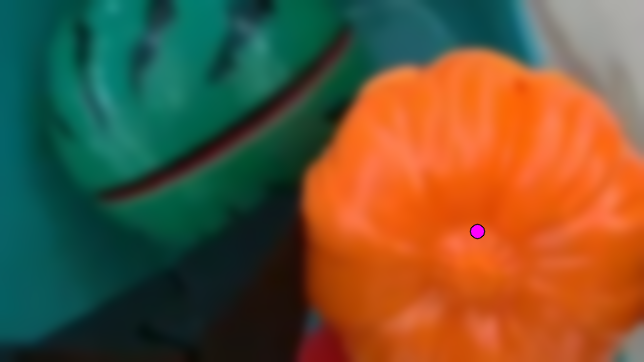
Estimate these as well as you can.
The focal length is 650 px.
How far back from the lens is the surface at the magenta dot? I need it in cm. 8.5 cm from the camera.
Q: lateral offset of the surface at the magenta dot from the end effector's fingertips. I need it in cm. Looks like 0.3 cm to the left.
